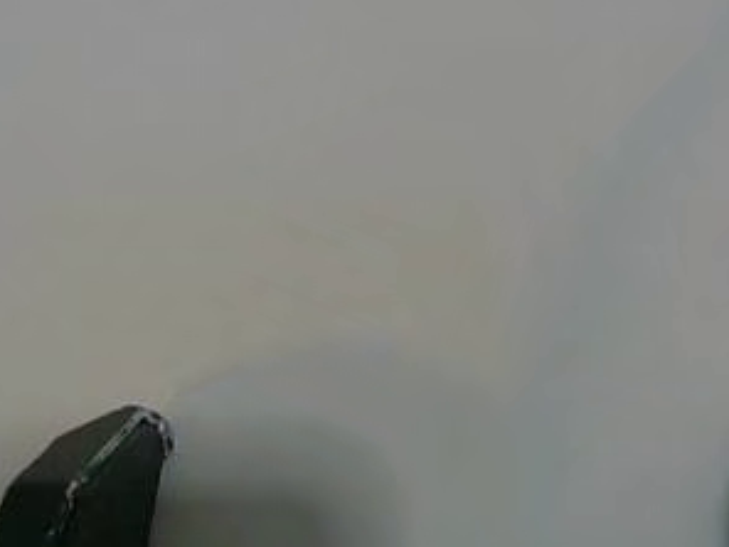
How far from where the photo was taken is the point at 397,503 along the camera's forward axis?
0.108m

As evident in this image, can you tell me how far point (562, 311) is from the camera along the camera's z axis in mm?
114

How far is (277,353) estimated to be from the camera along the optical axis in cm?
11.3

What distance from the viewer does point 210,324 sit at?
0.374 feet

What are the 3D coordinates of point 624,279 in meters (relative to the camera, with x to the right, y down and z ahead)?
(0.030, 0.001, 0.115)

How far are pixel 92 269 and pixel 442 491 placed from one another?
47mm

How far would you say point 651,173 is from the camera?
119 millimetres

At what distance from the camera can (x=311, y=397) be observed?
111mm

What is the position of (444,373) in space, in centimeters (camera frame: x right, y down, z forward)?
(0.9, 1.1, 11.2)

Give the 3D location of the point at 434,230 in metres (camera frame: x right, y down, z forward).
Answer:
(0.008, -0.005, 0.116)

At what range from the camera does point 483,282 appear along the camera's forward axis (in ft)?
0.375

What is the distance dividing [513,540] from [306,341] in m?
0.032

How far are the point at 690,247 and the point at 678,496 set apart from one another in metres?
0.029

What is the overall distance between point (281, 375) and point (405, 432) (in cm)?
1.5

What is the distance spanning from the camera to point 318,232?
117 millimetres

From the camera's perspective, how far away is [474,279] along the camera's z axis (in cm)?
11.4
